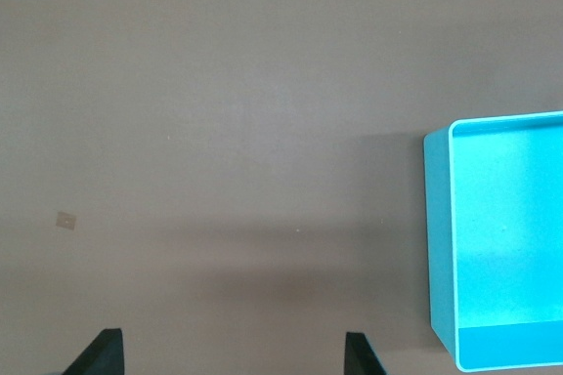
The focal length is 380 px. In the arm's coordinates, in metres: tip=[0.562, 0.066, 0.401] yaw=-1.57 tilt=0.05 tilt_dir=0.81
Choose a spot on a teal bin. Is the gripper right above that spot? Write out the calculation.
Teal bin: pixel (440, 242)
Where the gripper would land: (262, 221)
Offset right in the image ≈ 0.240 m
Offset up in the image ≈ -0.023 m
Image right, in the arm's axes = (cos(yaw), sin(yaw)) = (cos(-1.57), sin(-1.57)) = (0.001, -1.000)
Image up, in the arm's axes = (-sin(yaw), cos(yaw)) = (1.000, 0.001)
Move = offset right × image right + offset up × image up = 0.240 × (0.001, -1.000) + (-0.023) × (1.000, 0.001) = (-0.023, -0.240) m
New position = tip + move = (0.562, 0.066) + (-0.023, -0.240) = (0.539, -0.174) m
Distance to move = √((-0.023)² + (-0.240)²) = 0.241 m
Lined up (within 0.02 m)? 0.241 ≥ 0.02, so no
